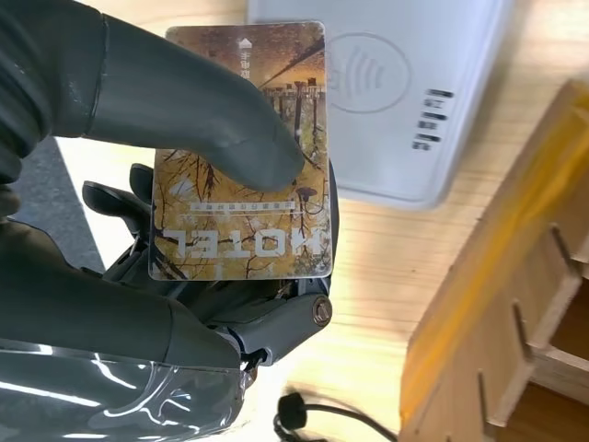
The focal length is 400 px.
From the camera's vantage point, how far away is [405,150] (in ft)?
0.573

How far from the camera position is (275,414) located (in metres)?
0.326

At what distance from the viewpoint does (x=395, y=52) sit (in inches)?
6.23

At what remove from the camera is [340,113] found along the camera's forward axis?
0.570 ft

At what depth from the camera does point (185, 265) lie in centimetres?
12.0
